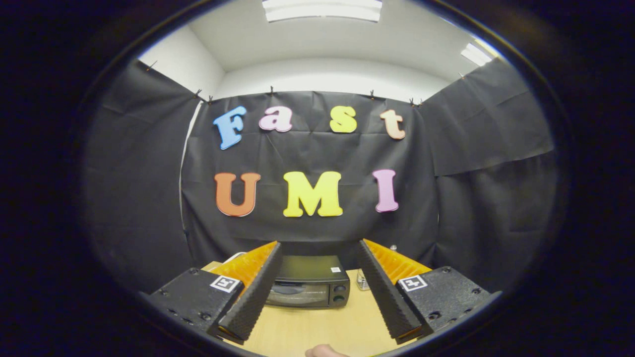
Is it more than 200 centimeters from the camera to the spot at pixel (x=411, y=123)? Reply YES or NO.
NO
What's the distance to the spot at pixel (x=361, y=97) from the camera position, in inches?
47.7
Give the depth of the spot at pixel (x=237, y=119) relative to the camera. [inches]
41.7
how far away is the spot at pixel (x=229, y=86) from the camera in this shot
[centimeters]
119.6
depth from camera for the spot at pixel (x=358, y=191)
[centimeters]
99.1
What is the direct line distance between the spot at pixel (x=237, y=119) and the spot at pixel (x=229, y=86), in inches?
27.5
